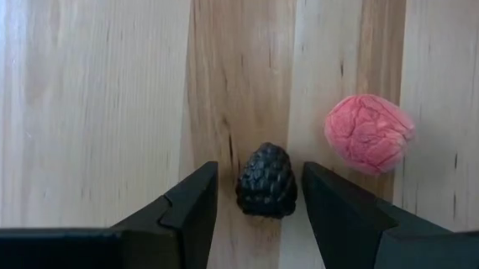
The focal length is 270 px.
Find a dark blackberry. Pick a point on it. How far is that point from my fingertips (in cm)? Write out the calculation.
Where the fingertips would meet: at (266, 176), depth ≈ 11.0 cm
Dark blackberry: at (266, 187), depth ≈ 9.5 cm
Ahead = object depth − fingertip depth = 9.5 − 11.0 = -1.5 cm
Right of the fingertips ≈ -0.1 cm
Down from the fingertips ≈ 0.2 cm
Straight-line distance = √(ahead² + right² + down²) = √((-1.5)² + (-0.1)² + 0.2²) = 1.5 cm
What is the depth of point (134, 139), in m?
0.11
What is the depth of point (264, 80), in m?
0.11
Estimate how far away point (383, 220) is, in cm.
6.3
